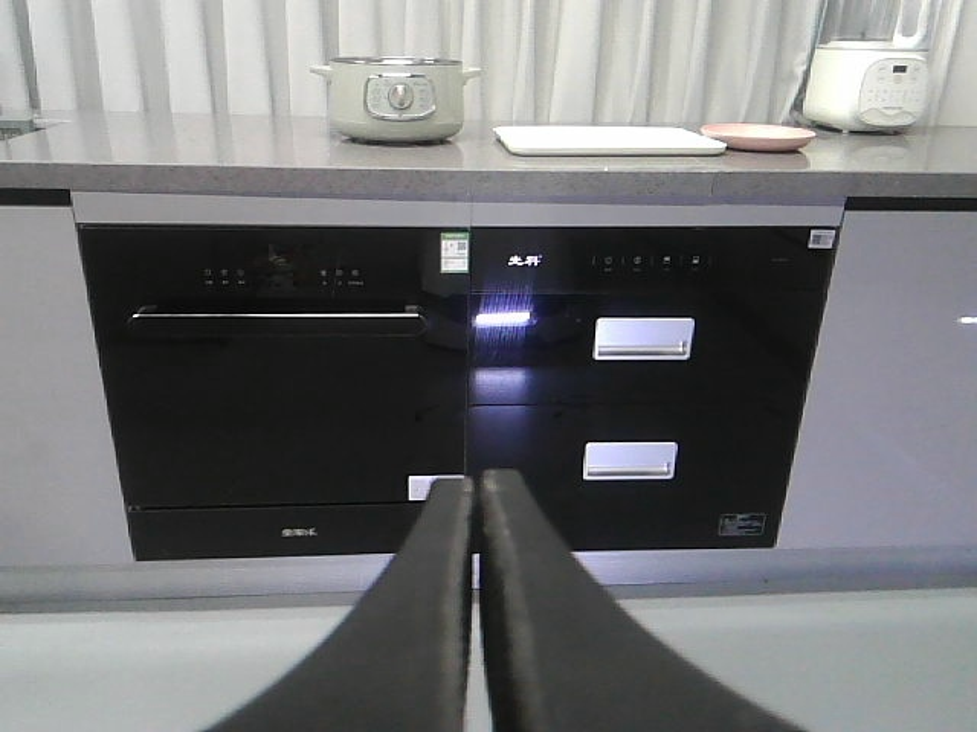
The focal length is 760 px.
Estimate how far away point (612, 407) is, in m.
1.31
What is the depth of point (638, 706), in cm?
6.1
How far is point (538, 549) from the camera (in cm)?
9.1
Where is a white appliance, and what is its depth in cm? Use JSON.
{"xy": [866, 75], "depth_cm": 152.4}
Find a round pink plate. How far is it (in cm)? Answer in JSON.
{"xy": [765, 138], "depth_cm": 130.6}
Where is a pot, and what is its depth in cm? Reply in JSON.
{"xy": [385, 98], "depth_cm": 126.4}
